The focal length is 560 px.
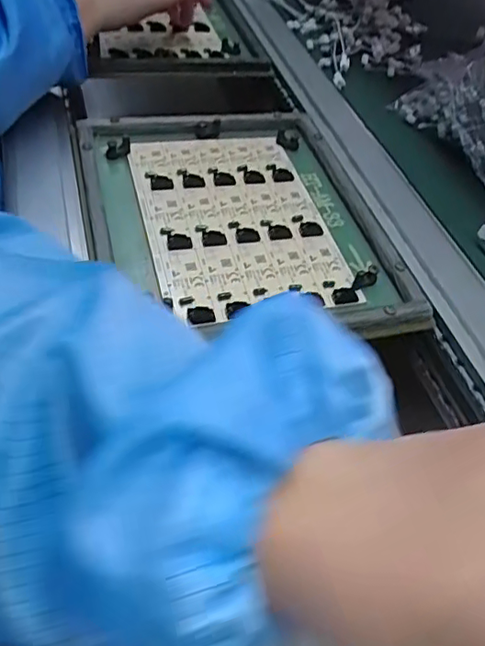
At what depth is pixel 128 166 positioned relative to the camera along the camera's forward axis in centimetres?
43.4

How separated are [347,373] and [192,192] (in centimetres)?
27.5

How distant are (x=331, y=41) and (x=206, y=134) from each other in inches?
9.25

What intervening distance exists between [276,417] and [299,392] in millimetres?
13

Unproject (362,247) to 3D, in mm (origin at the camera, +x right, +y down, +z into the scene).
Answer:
(85, -54, 394)

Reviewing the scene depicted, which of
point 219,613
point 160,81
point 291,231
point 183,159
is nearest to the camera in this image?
point 219,613

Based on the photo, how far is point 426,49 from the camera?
0.616 metres

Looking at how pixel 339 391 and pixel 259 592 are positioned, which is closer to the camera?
pixel 259 592

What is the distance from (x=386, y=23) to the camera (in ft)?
2.086

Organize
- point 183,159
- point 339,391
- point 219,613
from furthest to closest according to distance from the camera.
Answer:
point 183,159, point 339,391, point 219,613

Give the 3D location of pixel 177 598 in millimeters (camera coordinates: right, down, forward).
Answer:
(-16, 67, 138)

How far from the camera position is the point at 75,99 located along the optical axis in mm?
482

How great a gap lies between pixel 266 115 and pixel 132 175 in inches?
5.76

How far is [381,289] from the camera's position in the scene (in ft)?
1.207

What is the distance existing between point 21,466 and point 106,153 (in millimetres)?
306

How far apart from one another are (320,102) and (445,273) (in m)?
0.226

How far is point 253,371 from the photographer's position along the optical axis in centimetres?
15.4

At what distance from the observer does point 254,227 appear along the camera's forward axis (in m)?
0.396

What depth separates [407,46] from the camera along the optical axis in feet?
2.019

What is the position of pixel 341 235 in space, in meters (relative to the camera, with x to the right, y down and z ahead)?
(0.073, -0.064, 0.408)

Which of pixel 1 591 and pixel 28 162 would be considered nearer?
pixel 1 591

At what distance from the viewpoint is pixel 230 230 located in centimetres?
39.2

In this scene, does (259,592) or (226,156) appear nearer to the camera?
(259,592)
